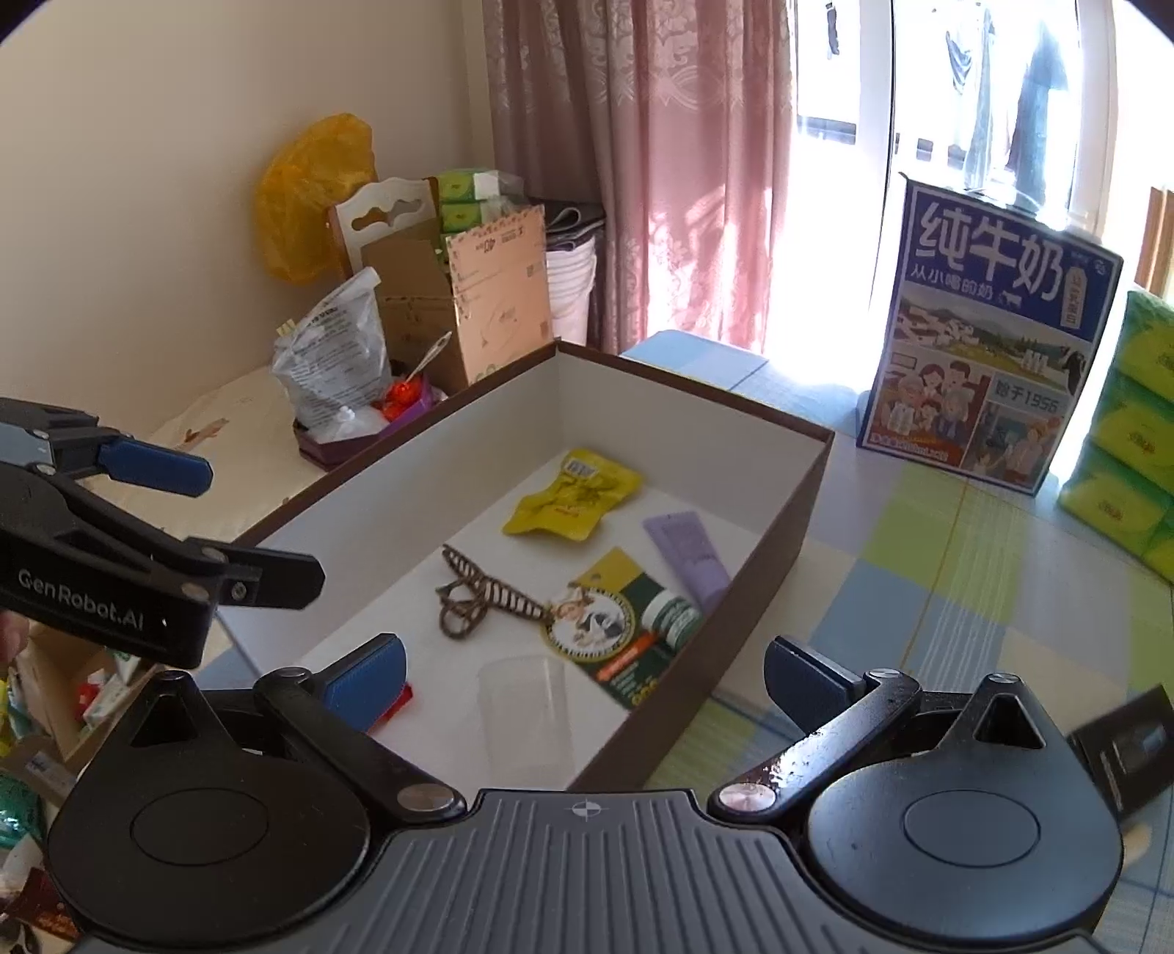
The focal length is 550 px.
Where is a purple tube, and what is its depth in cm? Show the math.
Pixel: (686, 551)
Edges: (671, 570), (712, 544)
Span in the image = √((712 - 671)² + (570 - 544)²) = 49 px
True span ≈ 3.7 cm
Depth = focal length × true span / span in the image = 550 × 3.7 / 49 = 41.5 cm
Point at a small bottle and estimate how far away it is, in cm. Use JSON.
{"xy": [671, 620], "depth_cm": 34.1}
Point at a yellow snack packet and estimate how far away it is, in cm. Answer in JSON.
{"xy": [577, 492], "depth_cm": 45.3}
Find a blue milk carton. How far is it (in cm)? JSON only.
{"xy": [990, 344], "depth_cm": 37.8}
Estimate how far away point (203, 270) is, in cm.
115.9
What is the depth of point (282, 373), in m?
0.990
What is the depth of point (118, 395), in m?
1.101
